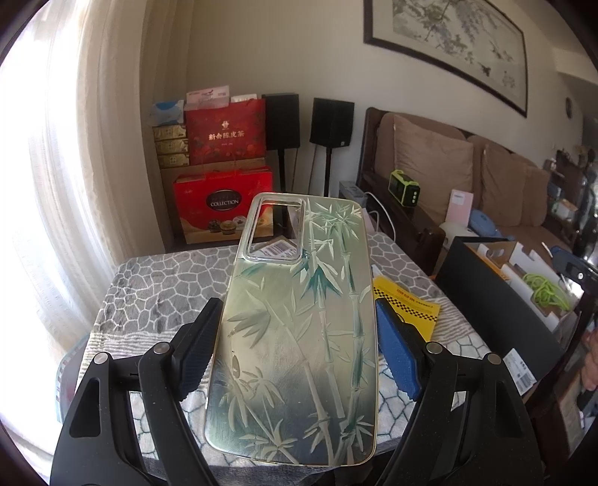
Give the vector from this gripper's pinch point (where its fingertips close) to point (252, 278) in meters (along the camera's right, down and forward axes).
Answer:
(-0.023, -0.015, -0.013)

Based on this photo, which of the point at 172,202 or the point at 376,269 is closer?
the point at 376,269

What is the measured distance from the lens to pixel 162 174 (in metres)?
0.700

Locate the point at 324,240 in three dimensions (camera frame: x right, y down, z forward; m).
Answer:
(0.016, 0.000, 0.134)

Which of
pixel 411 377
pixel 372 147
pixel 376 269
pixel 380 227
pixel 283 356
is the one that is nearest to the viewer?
pixel 411 377

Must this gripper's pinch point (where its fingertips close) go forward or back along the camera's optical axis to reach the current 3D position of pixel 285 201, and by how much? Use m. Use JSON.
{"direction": "forward", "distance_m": 0.024}

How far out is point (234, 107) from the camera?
0.657 m

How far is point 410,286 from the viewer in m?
0.367

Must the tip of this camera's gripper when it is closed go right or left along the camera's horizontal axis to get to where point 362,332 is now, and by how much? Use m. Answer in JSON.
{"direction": "right", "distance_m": 0.031}

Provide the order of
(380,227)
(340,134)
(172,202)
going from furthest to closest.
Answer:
(340,134) → (380,227) → (172,202)

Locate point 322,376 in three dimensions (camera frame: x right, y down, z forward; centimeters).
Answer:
(1.1, 5.7, 8.5)

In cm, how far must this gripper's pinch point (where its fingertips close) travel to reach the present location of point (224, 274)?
28.3

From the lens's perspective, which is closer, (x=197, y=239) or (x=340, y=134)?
(x=197, y=239)

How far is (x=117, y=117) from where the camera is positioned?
0.369m

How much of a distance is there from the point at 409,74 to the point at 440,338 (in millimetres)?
1350

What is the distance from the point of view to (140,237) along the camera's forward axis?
0.564m

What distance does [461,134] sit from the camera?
100.3 centimetres

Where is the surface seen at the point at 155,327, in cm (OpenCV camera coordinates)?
(-20.9, 12.7, 27.7)

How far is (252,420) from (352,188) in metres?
1.129

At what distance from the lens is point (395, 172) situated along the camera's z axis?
0.777 m

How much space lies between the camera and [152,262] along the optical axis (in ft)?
1.317

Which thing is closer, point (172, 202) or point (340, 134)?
point (172, 202)

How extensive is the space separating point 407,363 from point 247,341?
6.8 cm

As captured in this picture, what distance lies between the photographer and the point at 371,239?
0.493m

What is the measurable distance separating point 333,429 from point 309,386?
22mm

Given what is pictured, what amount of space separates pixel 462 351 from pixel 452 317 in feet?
0.228

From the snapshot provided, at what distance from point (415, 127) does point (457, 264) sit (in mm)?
839
